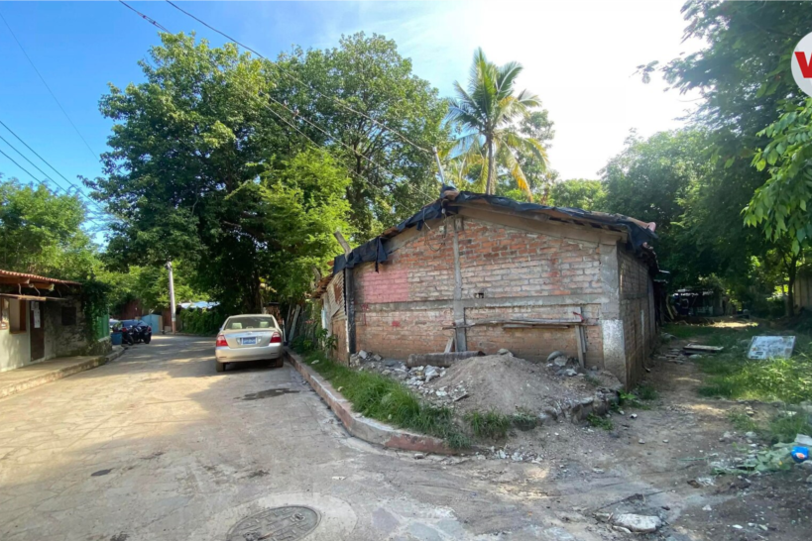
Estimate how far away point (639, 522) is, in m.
3.168
